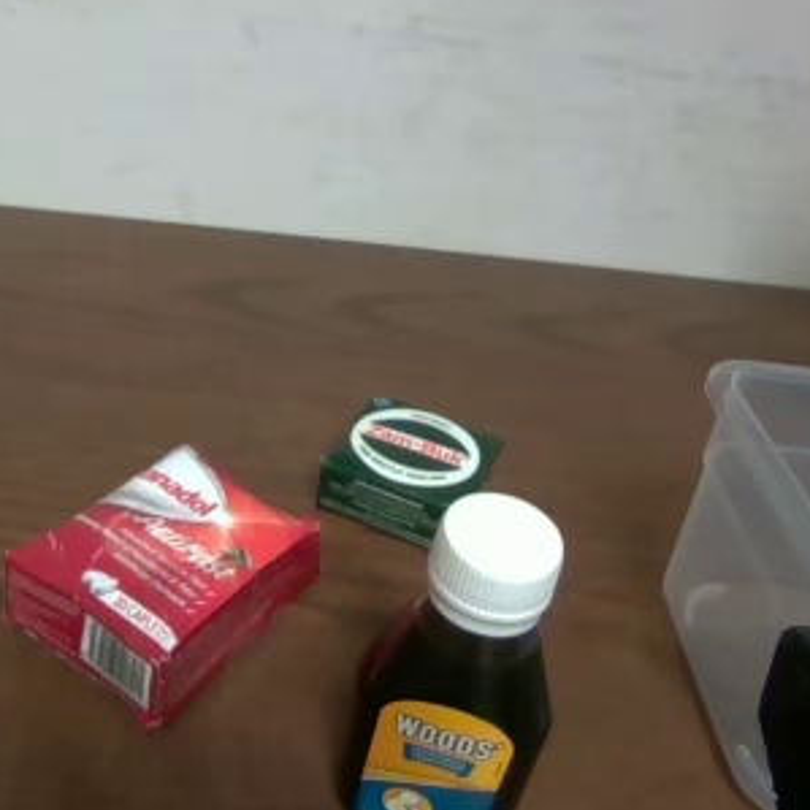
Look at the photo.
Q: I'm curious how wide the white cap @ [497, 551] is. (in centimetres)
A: 2.9 centimetres.
